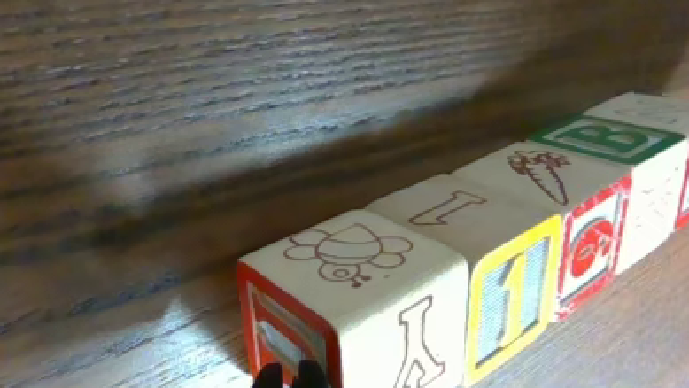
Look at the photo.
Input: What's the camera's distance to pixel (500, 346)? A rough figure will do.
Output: about 0.12 meters
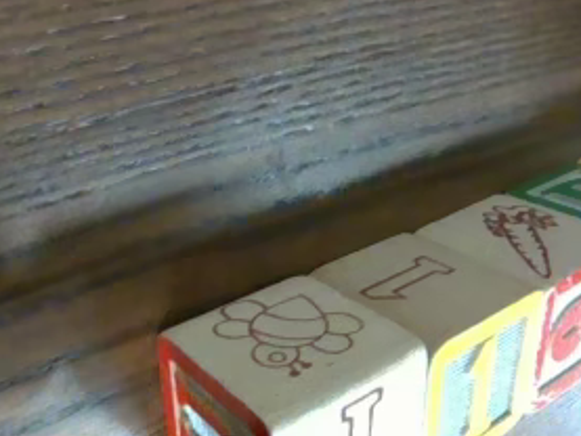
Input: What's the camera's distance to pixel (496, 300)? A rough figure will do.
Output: about 0.12 meters
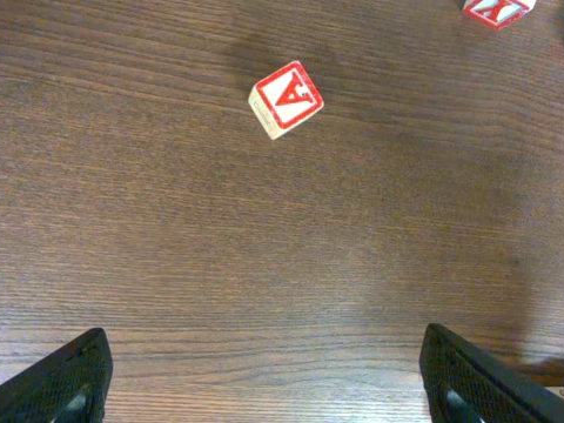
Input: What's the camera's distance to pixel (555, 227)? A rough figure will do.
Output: about 0.28 meters
